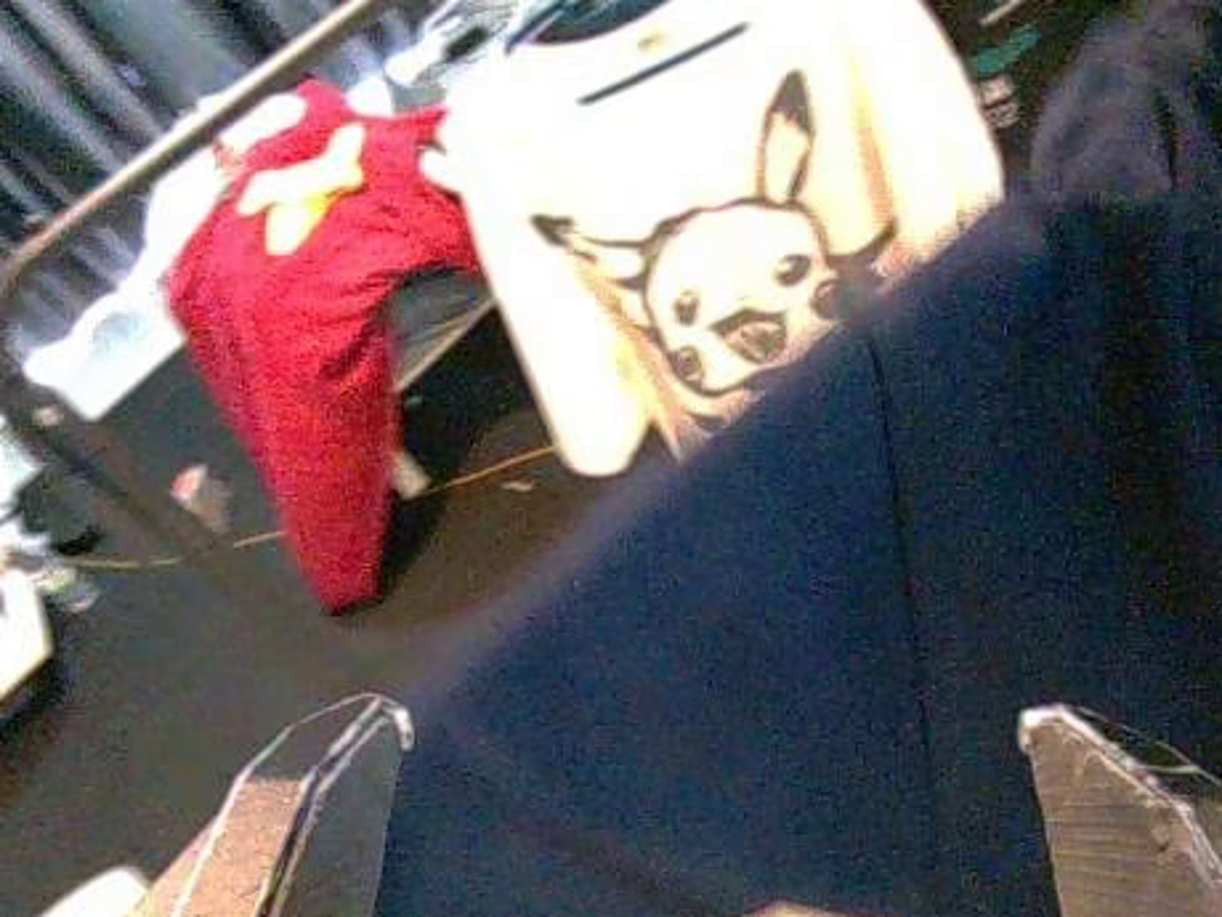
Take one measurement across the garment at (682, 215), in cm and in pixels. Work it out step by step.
Real span ≈ 40.7 cm
Endpoints: (495, 294), (973, 95)
Span in the image = √((973 - 495)² + (294 - 95)²) = 518 px
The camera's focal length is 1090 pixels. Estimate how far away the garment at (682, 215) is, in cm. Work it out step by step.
Distance = focal length · real span / span in the image = 1090 · 40.7 / 518 = 85.6 cm
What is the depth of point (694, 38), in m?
0.769
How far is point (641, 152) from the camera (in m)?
0.822
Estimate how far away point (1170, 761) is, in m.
0.093
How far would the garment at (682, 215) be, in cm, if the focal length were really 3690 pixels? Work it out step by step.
Distance = focal length · real span / span in the image = 3690 · 40.7 / 518 = 289.9 cm
